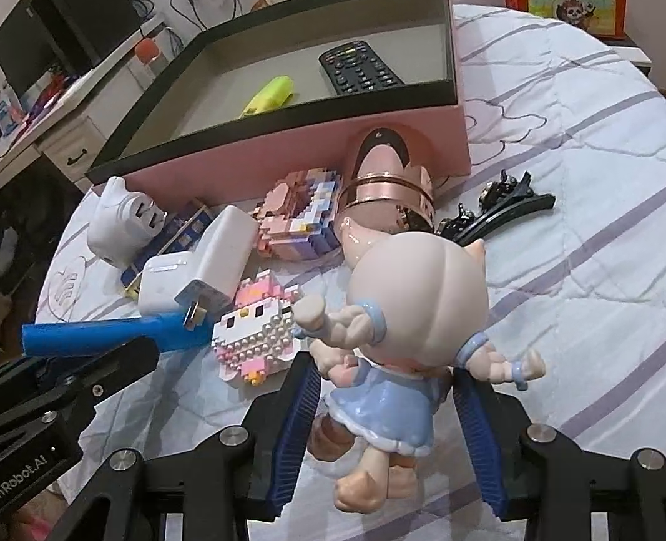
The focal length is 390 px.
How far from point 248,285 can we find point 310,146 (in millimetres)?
80

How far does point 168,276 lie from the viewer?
21.3cm

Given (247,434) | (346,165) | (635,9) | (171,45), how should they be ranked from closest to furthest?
(247,434), (346,165), (635,9), (171,45)

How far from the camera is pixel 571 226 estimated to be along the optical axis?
155 mm

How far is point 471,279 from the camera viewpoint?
93 millimetres

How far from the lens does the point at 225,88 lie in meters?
0.37

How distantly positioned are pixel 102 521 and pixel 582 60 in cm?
35.1

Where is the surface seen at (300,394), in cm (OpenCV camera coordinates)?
(-0.9, 3.2, 9.8)

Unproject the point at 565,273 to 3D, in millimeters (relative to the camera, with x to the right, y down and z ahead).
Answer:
(100, 2, 145)

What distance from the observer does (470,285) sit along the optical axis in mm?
92

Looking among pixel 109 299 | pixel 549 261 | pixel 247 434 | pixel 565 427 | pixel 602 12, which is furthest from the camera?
pixel 602 12

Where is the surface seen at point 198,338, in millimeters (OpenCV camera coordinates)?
(-71, 35, 192)

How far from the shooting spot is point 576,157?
0.569ft

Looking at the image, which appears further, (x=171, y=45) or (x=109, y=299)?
(x=171, y=45)

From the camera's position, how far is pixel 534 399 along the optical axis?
124 millimetres

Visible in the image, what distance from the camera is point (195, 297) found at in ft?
0.61

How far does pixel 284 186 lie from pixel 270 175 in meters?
0.03

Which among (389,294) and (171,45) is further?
(171,45)

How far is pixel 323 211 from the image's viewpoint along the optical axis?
0.19m

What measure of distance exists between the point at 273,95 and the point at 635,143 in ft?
0.85

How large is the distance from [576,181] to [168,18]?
1.46 metres

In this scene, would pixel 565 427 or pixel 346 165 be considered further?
pixel 346 165

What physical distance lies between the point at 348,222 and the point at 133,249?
19.0 cm
